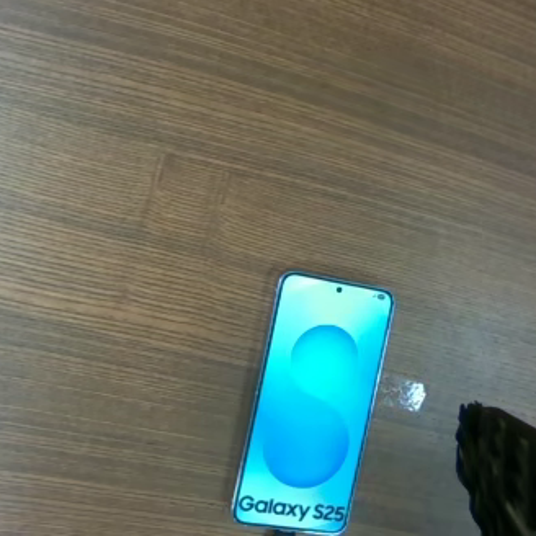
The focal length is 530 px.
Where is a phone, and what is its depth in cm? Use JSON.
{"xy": [335, 314], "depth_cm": 30.1}
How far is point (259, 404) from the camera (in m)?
0.30
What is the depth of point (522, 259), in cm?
33.4
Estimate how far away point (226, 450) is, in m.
0.30
